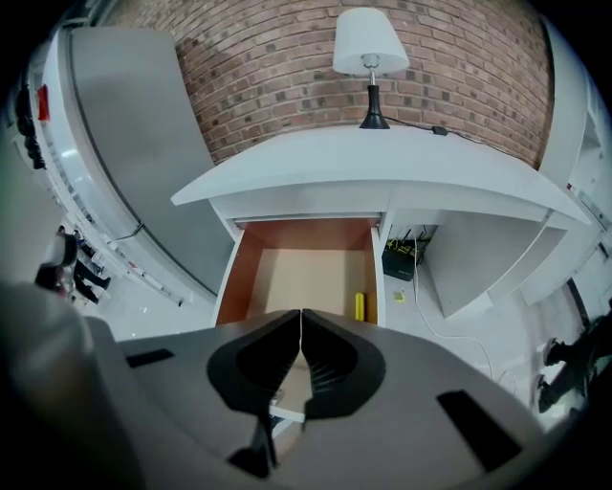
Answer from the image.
The photo places the yellow screwdriver at (360, 306) at a depth of 273 mm.
The camera sees the drawer at (251, 260) at a depth of 351 mm.
Ranking point (190, 267) and the white desk at (382, 162) by depth, the farther comes out as point (190, 267).
Of point (196, 252) and point (392, 292), the camera is farther from point (392, 292).
The estimated depth of point (222, 288) from the camera is 261 mm.
Between point (299, 272) and point (317, 227), the one that comes first in depth is point (317, 227).
From the lens, point (189, 327) is about 798 mm away.
As the crow flies, the drawer at (251, 260) to point (196, 252) is 433 mm.
